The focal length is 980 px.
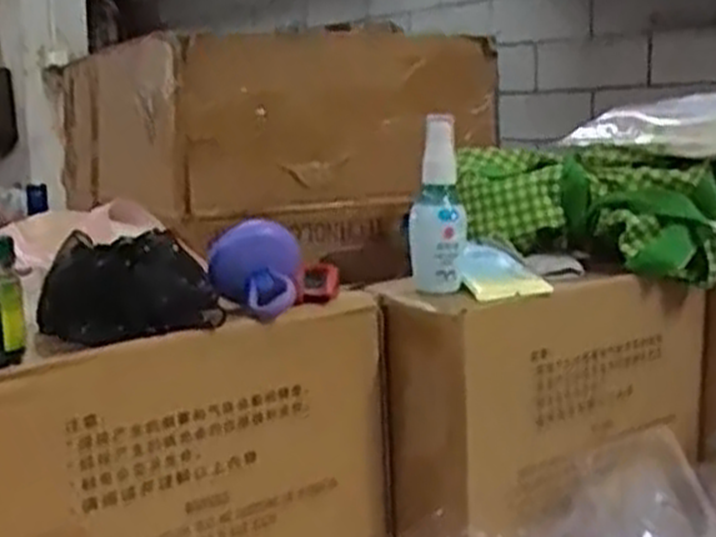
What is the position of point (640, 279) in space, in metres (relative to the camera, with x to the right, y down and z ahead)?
(0.214, 0.008, 0.737)

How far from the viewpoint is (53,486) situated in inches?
20.69

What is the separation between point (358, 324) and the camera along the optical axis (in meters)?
0.649

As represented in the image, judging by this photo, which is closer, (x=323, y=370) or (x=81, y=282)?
(x=81, y=282)

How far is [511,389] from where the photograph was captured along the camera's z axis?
0.652 m

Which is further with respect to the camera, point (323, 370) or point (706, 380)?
point (706, 380)

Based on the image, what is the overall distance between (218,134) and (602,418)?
0.381m

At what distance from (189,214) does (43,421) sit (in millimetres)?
337

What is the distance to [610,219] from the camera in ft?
2.427

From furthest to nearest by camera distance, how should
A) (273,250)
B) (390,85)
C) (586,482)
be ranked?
(390,85) → (586,482) → (273,250)

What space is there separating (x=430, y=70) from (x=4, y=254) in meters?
0.496

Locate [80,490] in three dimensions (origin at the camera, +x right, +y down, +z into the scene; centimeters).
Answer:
(-15.1, 12.1, 53.7)

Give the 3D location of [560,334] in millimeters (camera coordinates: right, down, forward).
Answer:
(142, 46, 683)

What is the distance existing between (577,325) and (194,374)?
28.1cm

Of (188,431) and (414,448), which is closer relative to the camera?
(188,431)

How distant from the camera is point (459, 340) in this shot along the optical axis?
2.047ft

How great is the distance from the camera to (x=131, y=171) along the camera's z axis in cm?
109.9

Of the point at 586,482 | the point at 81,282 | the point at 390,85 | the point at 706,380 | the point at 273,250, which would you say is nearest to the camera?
the point at 81,282

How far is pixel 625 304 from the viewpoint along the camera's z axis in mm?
729

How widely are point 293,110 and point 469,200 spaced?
17.4 centimetres

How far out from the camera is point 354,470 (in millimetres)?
665

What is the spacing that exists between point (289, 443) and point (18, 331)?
19.0 centimetres

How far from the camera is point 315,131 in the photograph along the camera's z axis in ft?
2.821
